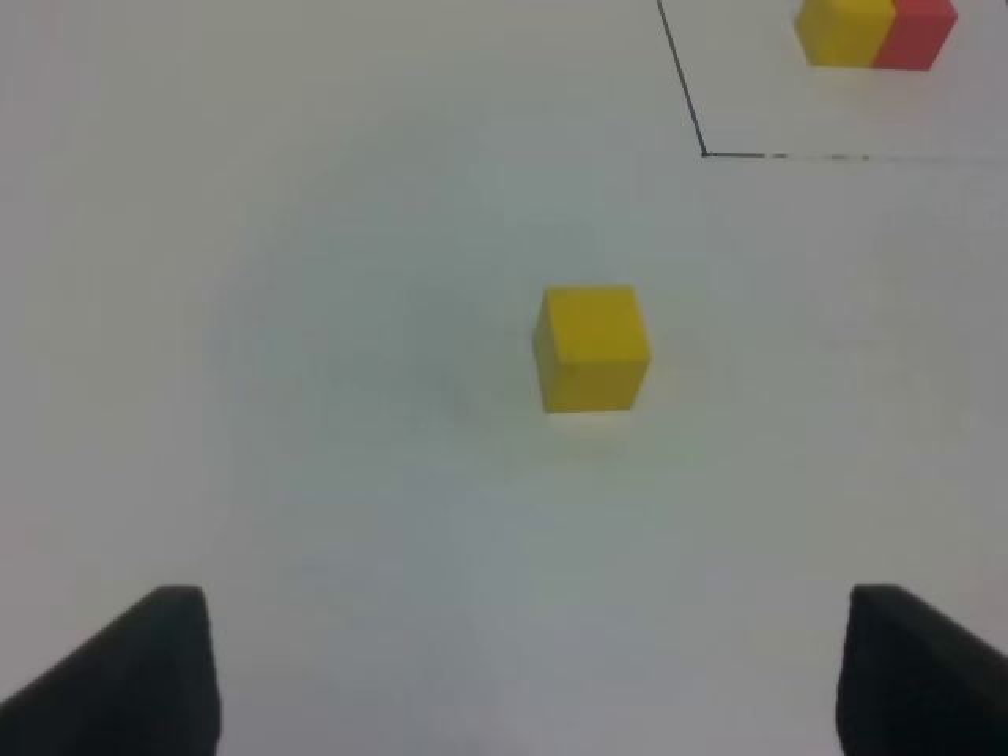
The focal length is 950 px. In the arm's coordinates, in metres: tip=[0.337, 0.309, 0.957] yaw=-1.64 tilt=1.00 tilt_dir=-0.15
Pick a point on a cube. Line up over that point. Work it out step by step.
Cube: pixel (591, 348)
Going straight down, the gripper lands: below the image
Offset right in the image ~ 0.050 m
Offset up in the image ~ 0.174 m
Image right, in the arm's axes = (cos(yaw), sin(yaw)) = (cos(-1.64), sin(-1.64)) = (-0.069, -0.998)
Image up, in the arm's axes = (-sin(yaw), cos(yaw)) = (0.998, -0.069)
Move = offset right * image right + offset up * image up = 0.050 * (-0.069, -0.998) + 0.174 * (0.998, -0.069) = (0.170, -0.062) m
Goal = tip + move = (0.337, 0.309) + (0.170, -0.062) = (0.507, 0.247) m
Distance to move = sqrt(0.170**2 + (-0.062)**2) = 0.181 m
Lined up already (within 0.02 m)? 0.181 >= 0.02, so no
